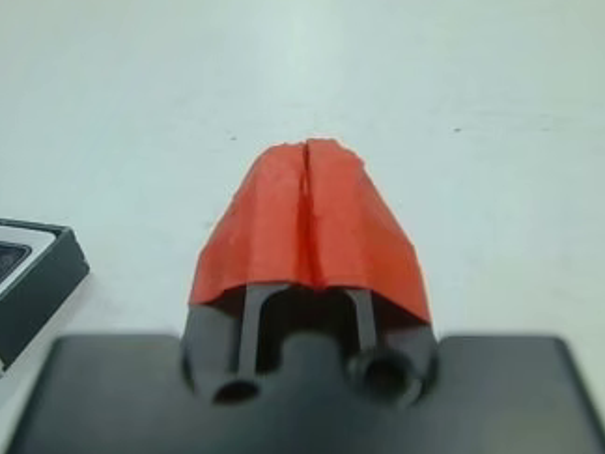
How far does the camera sit from the point at 114,126? Answer: about 0.301 m
What's the distance from my viewpoint to the point at 368,71? Answer: about 0.316 m
Which of these two is further from the camera: the point at 12,415, the point at 21,101? Answer: the point at 21,101
please estimate depth for the point at 239,157 Answer: about 0.261 m
